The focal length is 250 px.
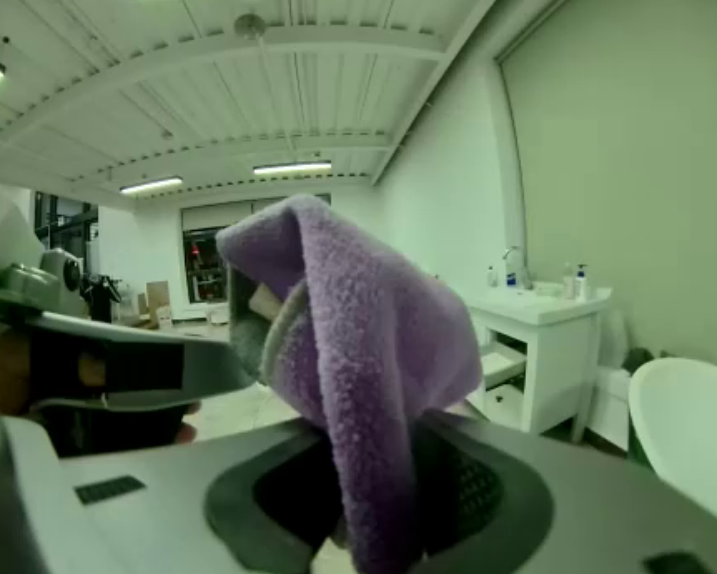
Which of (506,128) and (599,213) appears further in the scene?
(506,128)

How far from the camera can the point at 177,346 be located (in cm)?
9.2

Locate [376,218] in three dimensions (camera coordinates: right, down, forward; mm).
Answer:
(363, -1401, 5051)

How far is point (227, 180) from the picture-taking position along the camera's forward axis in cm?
455.6

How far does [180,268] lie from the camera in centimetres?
476.8

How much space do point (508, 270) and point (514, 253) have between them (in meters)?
0.11

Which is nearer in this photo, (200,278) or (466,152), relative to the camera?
(466,152)

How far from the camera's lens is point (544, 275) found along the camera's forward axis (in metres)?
1.36

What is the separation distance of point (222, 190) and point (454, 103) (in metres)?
4.70

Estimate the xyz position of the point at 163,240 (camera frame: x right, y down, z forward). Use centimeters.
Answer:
(-415.5, -96.2, 469.8)

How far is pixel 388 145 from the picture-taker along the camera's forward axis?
3379 mm

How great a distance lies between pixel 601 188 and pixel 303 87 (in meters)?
2.74

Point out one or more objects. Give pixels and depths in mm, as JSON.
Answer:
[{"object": "sink cabinet", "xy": [548, 343], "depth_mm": 775}, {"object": "purple cloth", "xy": [360, 351], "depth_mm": 72}]

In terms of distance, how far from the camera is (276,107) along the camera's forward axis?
2.52 metres

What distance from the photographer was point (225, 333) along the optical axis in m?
4.08

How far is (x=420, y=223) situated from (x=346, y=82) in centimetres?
181.8

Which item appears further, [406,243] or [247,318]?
[406,243]

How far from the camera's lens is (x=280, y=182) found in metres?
4.89
